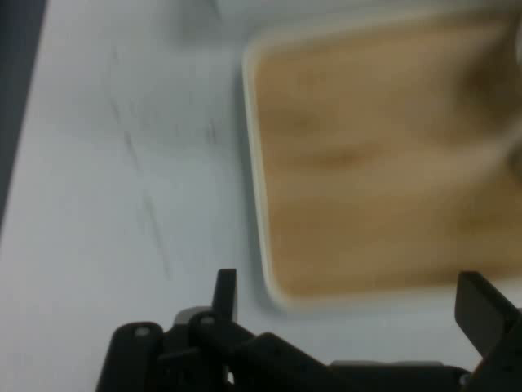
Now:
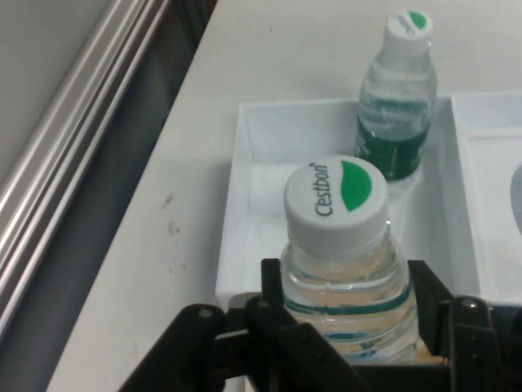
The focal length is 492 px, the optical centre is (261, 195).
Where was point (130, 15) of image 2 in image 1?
out of view
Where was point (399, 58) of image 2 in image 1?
out of view
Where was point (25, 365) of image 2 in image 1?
[2, 123]
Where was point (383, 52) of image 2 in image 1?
out of view
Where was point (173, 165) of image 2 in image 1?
out of view
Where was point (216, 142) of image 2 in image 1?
out of view
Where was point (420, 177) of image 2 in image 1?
out of view
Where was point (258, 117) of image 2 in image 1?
out of view
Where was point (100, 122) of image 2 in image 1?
out of view
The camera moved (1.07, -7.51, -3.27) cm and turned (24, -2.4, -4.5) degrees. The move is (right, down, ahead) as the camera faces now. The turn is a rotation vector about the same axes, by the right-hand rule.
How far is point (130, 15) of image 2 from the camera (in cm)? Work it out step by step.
Same point in image 1: out of view, so can't triangulate
Depth ≈ 77.8 cm
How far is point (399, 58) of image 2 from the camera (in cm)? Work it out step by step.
Same point in image 1: out of view, so can't triangulate
Depth ≈ 35.4 cm
